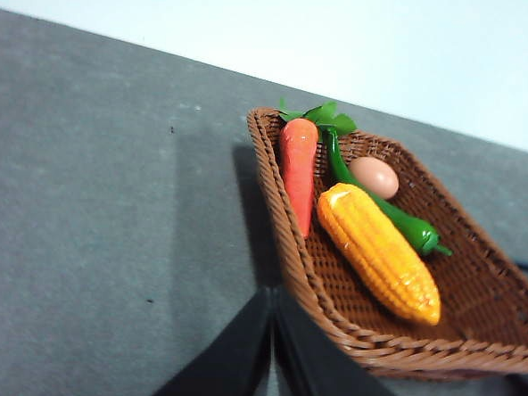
<question>Would you say the tan egg @ (374, 176) is less than 10 cm from the gripper's fingertips?</question>
<answer>no</answer>
<question>Would the tool's pointing direction hit within 2.2 cm of the carrot @ (298, 167)?</question>
<answer>no</answer>
<question>So how far away from us is the carrot @ (298, 167) in this picture, in cm? Roughly is fine.</question>
<answer>37 cm</answer>
<question>Before grasping the corn @ (379, 251), should you move the gripper right?</question>
<answer>yes</answer>
<question>Guess how far the corn @ (379, 251) is from the lens. Give it in cm. Roughly is fine.</question>
<answer>29 cm</answer>
<question>How far must I translate sideways so my jaws align with the brown wicker basket @ (480, 278), in cm? Roughly is fine.</question>
<answer>16 cm to the right</answer>
